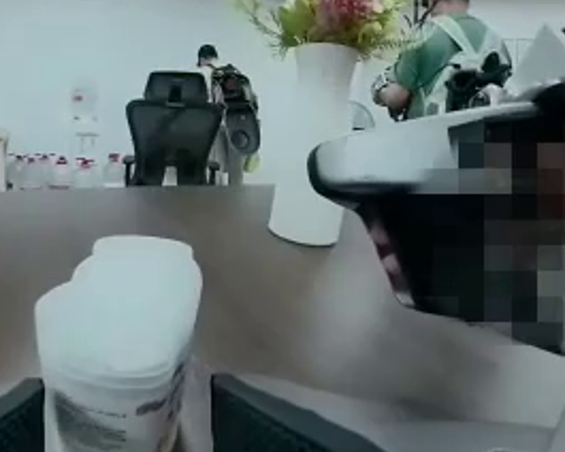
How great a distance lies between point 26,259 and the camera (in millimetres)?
232

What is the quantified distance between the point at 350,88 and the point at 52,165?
104.18 inches

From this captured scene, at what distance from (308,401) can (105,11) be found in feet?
11.156

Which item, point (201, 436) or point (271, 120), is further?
point (271, 120)

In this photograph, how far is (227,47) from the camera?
336.9 cm

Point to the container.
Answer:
[118, 363]

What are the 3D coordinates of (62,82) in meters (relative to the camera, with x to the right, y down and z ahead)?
(-1.828, -1.344, 2.251)

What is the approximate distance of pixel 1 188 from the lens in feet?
5.179

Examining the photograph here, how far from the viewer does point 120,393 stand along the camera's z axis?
64mm

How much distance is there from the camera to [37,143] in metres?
2.211

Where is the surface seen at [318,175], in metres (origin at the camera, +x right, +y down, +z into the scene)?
(0.016, -0.021, 0.147)

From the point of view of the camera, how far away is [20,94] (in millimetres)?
2011

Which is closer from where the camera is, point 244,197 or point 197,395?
point 197,395

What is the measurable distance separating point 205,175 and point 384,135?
1.780 metres

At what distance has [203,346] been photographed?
7.83 inches

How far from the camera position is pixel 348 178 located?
0.144 metres

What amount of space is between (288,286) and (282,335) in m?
0.077

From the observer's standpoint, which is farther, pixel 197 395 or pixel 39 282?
pixel 39 282
